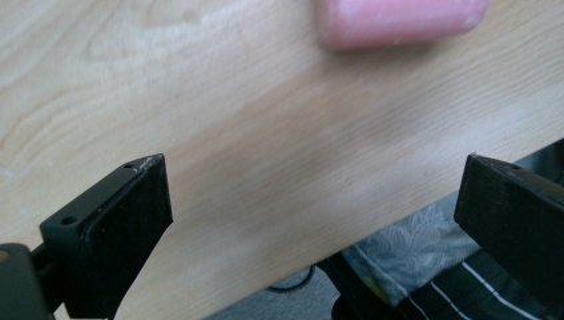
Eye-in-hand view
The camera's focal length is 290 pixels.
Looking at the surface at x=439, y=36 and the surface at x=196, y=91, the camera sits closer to the surface at x=439, y=36.
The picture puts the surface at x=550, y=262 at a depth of 6 cm.
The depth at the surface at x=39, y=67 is 12 cm.
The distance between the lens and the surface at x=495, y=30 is 12 cm.
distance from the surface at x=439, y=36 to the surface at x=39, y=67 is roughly 15 cm
